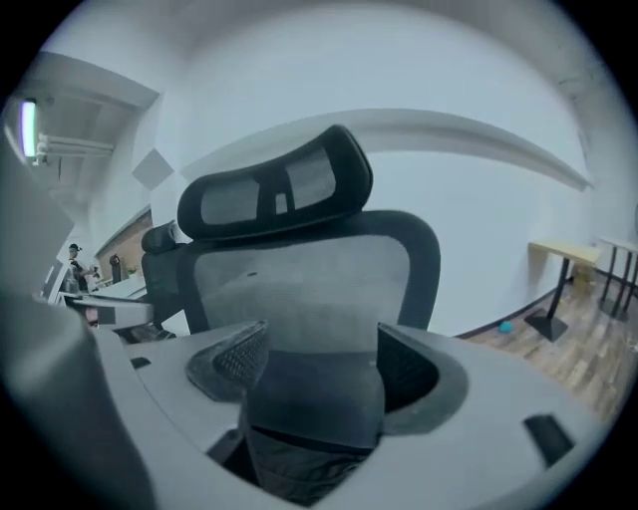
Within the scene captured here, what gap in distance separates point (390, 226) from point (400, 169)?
65.8 centimetres

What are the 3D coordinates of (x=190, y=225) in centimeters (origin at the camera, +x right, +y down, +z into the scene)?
(-25.1, -5.2, 23.7)

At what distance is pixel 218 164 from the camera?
74.7 centimetres

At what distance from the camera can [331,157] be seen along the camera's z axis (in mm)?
192

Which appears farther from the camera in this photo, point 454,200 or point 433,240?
point 454,200

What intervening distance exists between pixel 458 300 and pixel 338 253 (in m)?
1.00

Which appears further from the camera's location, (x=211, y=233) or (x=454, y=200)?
(x=454, y=200)

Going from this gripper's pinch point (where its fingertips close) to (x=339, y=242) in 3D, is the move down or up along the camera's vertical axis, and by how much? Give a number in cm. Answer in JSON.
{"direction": "up", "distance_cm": 6.8}

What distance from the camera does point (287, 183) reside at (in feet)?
0.79

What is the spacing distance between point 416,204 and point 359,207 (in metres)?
0.67

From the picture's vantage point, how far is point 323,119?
0.54m

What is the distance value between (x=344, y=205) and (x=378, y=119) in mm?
713

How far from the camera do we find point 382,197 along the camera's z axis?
0.69 meters

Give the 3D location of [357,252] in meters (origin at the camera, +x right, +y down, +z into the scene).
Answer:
(0.055, 0.000, 0.220)

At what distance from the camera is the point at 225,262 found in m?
0.28

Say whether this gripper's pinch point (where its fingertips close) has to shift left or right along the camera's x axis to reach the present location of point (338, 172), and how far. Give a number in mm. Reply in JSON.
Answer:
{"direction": "right", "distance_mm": 31}

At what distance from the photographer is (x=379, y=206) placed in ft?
2.29

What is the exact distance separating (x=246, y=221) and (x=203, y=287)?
199 mm

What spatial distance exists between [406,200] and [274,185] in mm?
675

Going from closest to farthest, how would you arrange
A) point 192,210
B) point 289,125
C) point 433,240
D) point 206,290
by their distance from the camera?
1. point 433,240
2. point 192,210
3. point 206,290
4. point 289,125

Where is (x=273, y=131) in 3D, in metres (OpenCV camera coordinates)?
(-0.223, -0.574, 0.586)

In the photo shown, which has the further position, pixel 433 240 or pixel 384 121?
pixel 384 121

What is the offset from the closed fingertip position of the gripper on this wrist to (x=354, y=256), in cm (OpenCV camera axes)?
(5.8, -4.7, 11.5)

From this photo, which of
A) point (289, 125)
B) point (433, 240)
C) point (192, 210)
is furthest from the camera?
point (289, 125)

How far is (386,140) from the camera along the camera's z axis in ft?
2.04

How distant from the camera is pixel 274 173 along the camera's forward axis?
0.833 feet

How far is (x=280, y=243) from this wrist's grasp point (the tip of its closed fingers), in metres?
0.17
